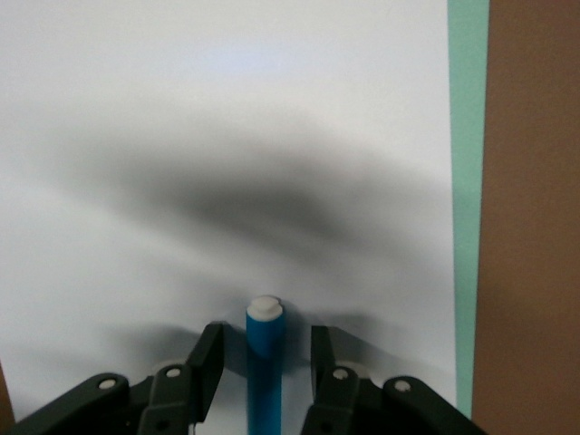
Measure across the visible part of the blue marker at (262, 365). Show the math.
Actual span ≈ 1.5 cm
Endpoints: (246, 365), (283, 365)
Apparent span = 283 - 246 = 37 px
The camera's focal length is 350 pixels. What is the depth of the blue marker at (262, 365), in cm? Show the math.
Distance = focal length * actual span / apparent span = 350 * 1.5 / 37 = 14.2 cm
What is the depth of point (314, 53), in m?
0.138
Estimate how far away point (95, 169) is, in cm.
14.6
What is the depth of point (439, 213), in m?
0.150
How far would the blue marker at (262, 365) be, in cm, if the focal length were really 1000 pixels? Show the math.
Distance = focal length * actual span / apparent span = 1000 * 1.5 / 37 = 40.5 cm
